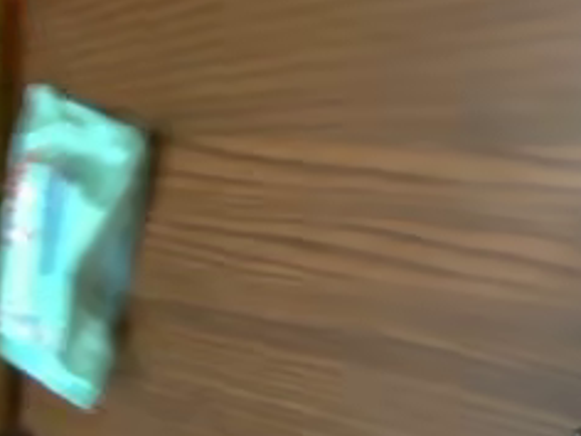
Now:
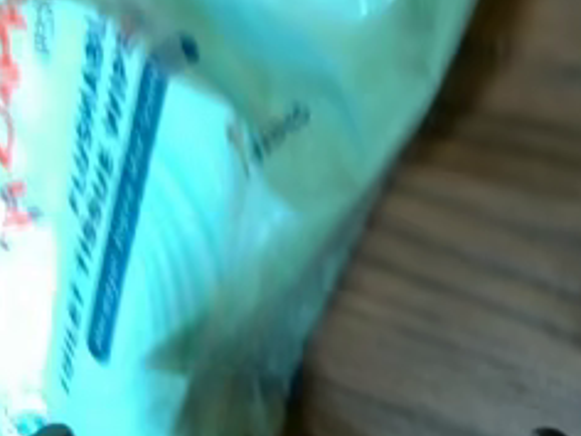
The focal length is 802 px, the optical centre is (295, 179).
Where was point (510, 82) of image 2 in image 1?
[172, 181]
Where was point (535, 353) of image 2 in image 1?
[189, 270]
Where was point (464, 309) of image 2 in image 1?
[169, 259]
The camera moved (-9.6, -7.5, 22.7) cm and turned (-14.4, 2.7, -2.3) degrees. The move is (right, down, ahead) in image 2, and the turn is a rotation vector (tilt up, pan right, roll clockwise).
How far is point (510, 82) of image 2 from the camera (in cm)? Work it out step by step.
Same point in image 1: (172, 181)
Lens distortion: small
Corrected for the turn = (172, 181) rotated by (14.4, -2.7, 2.3) degrees = (132, -32)
Shift in x = 132 - 510 = -378 px
Pixels from centre = 132 - 295 = -163 px
Depth = (focal length * move right - pixels from centre * move ahead) / shift = (802 * (-9.6) - (-163) * 22.7) / (-378) = (-7699.2 - (-3700.1)) / (-378) = -3999.1 / (-378) = 10.6 cm
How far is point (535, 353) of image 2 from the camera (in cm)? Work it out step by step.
Same point in image 1: (189, 270)
Lens distortion: small
Corrected for the turn = (189, 270) rotated by (14.4, -2.7, 2.3) degrees = (150, 62)
Shift in x = 150 - 535 = -385 px
Pixels from centre = 150 - 295 = -145 px
Depth = (focal length * move right - pixels from centre * move ahead) / shift = (802 * (-9.6) - (-145) * 22.7) / (-385) = (-7699.2 - (-3291.5)) / (-385) = -4407.7 / (-385) = 11.4 cm
